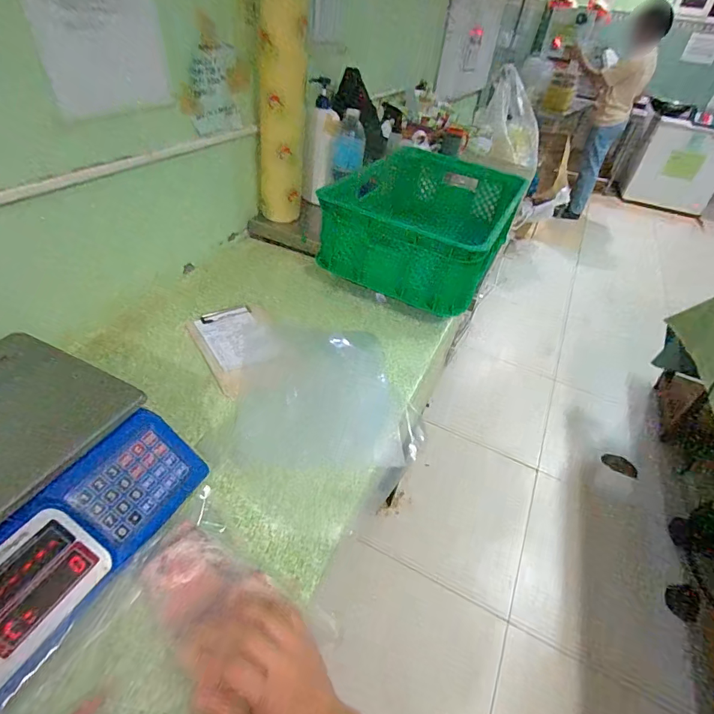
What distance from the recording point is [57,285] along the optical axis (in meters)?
0.733

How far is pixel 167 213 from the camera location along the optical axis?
2.875 ft

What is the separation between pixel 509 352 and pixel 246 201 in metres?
1.456

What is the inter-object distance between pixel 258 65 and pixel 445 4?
51.96 inches

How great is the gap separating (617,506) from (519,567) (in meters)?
0.551

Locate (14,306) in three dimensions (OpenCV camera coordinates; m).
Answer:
(-0.560, -0.082, 0.683)

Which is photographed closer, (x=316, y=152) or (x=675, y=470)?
(x=316, y=152)

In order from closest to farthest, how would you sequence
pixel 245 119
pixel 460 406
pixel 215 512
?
pixel 215 512 < pixel 245 119 < pixel 460 406

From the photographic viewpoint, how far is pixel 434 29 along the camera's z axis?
1736 millimetres

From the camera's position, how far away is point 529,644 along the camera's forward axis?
1.136 metres

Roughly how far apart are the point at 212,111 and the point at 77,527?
0.799 metres

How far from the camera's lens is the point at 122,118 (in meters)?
0.721

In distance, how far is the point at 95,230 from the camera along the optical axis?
0.758 metres

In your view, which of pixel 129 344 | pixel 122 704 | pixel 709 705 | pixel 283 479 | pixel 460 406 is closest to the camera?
pixel 122 704

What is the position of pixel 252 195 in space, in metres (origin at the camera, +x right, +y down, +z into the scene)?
(-0.258, -0.401, 1.035)

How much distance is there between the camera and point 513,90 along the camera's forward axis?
2.280m

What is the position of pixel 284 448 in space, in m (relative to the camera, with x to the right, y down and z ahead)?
(-0.107, 0.135, 0.616)

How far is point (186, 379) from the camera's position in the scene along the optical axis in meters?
0.688

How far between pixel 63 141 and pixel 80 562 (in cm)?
60.9

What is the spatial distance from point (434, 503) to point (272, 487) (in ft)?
3.412

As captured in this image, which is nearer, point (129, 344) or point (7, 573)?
point (7, 573)

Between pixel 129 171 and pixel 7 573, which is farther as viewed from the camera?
pixel 129 171

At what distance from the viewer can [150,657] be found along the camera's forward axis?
429 millimetres
